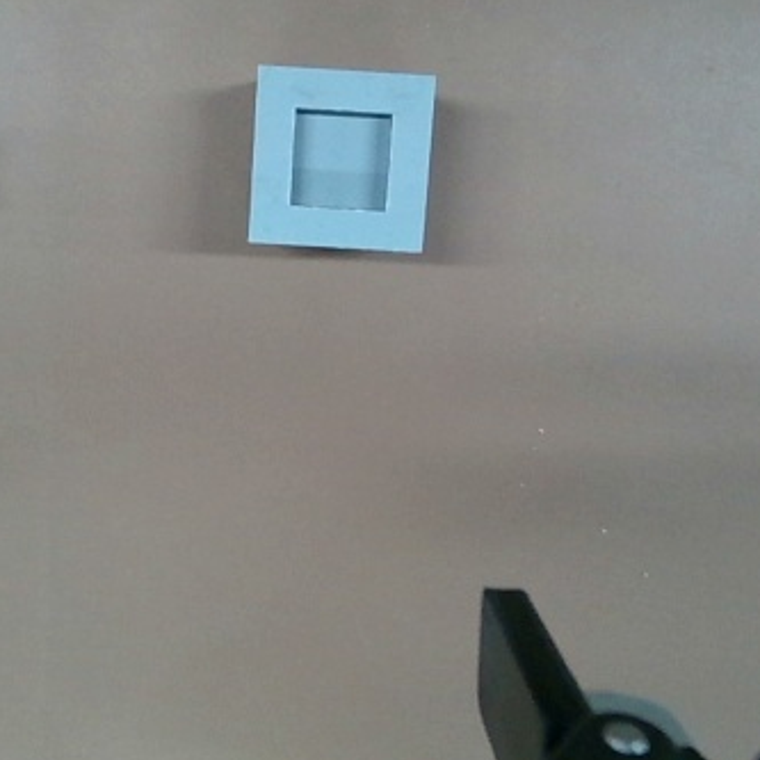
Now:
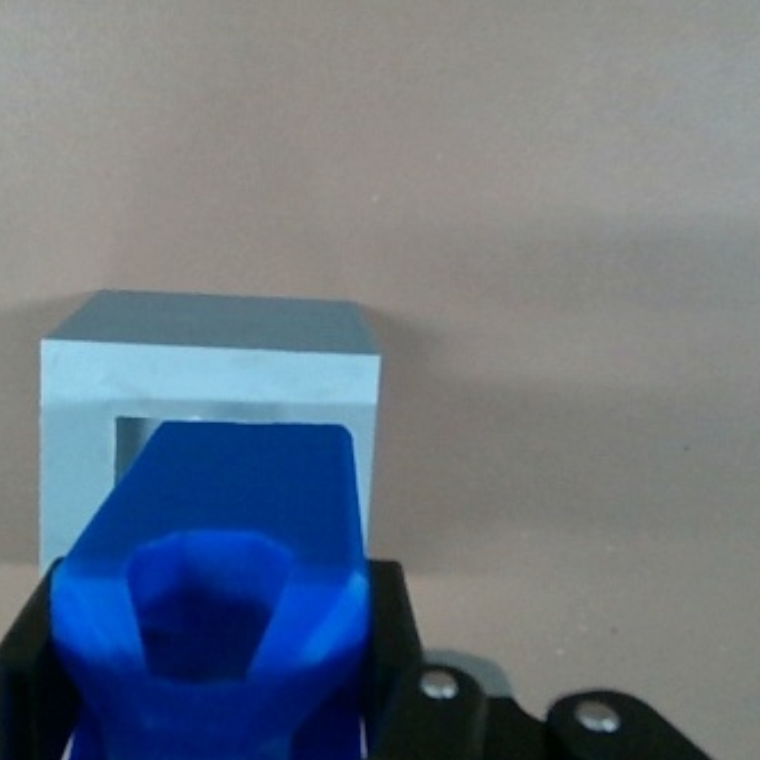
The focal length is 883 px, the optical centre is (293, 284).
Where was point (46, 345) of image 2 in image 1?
[260, 67]
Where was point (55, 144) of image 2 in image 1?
out of view
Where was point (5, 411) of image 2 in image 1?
[205, 155]
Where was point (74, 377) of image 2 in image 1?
[275, 84]
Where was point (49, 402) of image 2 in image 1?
[262, 98]
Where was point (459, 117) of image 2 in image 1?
out of view
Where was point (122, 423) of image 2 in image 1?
[298, 112]
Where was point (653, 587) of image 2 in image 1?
[601, 277]
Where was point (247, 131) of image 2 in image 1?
out of view
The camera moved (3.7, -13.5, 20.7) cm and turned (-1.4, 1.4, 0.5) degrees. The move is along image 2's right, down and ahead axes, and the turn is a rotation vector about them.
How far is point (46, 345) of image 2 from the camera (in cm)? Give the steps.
In image 1: (260, 67)
Lens distortion: small
With the camera's turn undone = (260, 67) rotated by (1.4, -1.4, -0.5) degrees = (236, 44)
Disparity in y = 44 - 345 = -301 px
Pixels from centre = 44 - 284 = -240 px
Depth = (focal length · move down - pixels from centre · move ahead) / disparity = (883 · (-13.5) - (-240) · 20.7) / (-301) = (-11920.5 - (-4968)) / (-301) = -6952.5 / (-301) = 23.1 cm
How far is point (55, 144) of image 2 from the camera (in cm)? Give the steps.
In image 1: out of view, so can't triangulate
Depth by eye ≈ 30.0 cm
